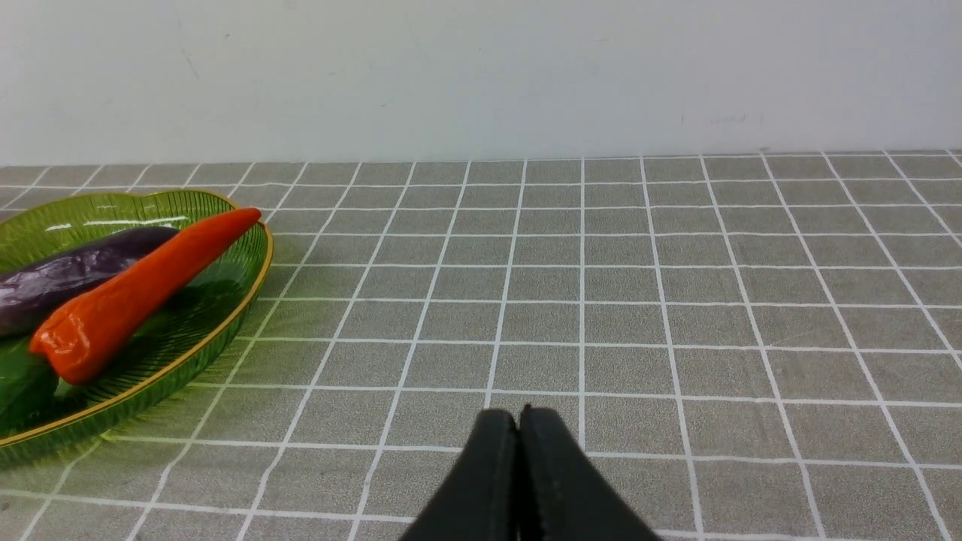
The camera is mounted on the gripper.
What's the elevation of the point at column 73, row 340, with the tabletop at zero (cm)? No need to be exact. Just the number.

3

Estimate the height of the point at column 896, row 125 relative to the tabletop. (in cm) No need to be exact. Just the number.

2

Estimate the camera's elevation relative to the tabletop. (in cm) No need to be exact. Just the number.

26

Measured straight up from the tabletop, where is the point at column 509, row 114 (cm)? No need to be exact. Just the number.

4

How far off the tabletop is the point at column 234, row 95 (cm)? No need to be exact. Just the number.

6

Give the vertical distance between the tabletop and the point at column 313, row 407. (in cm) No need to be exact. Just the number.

0

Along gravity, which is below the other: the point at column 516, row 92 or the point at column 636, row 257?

point at column 636, row 257

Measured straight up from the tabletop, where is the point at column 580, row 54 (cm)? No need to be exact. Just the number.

9

